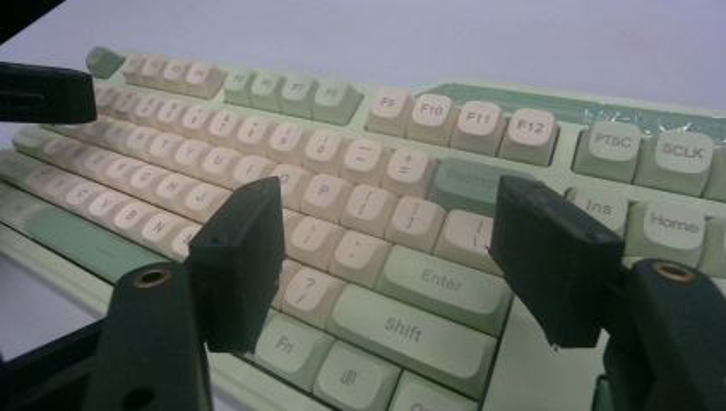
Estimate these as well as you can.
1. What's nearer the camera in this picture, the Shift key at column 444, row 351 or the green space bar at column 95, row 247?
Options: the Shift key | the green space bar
the Shift key
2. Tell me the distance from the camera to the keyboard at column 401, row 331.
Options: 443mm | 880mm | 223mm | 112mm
112mm
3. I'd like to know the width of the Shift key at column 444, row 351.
16mm
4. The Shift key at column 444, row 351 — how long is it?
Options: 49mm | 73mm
49mm
